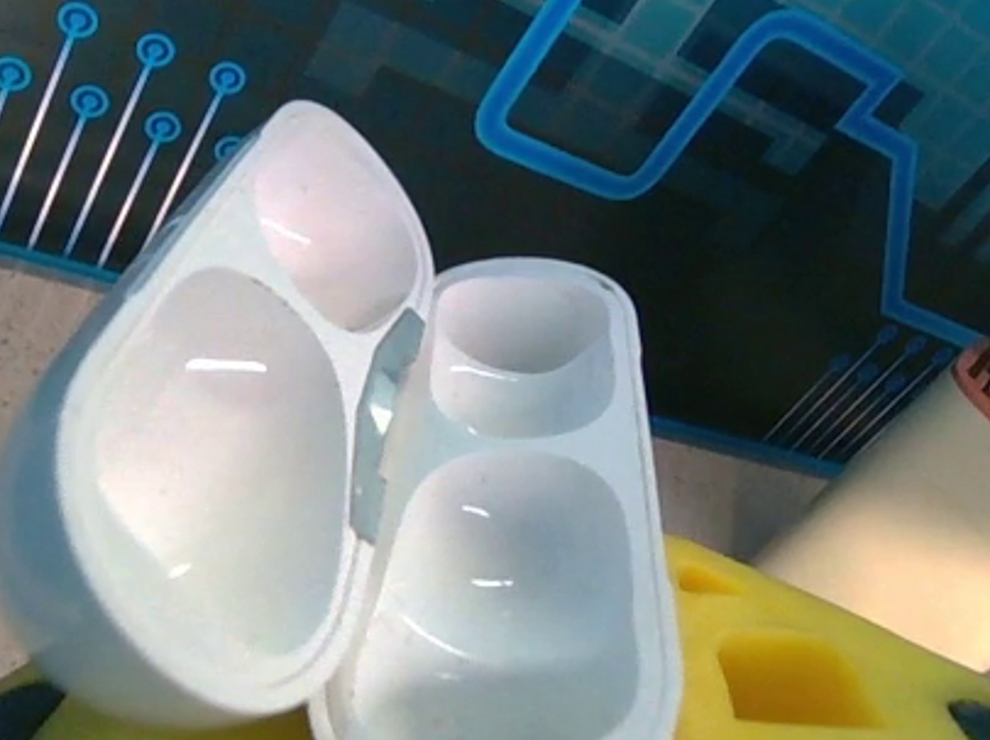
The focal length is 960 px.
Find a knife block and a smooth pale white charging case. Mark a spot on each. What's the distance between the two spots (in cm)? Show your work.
Knife block: at (954, 536), depth ≈ 49.8 cm
Smooth pale white charging case: at (328, 477), depth ≈ 6.3 cm
Offset across the image ≈ 29.1 cm
Depth offset = 49.8 - 6.3 = 43.5 cm
Total distance = sqrt(offset across the image^2 + depth offset^2) = sqrt(29.1^2 + 43.5^2) = 52.3 cm
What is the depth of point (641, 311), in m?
0.660
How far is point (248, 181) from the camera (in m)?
0.073
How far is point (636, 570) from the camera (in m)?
0.061
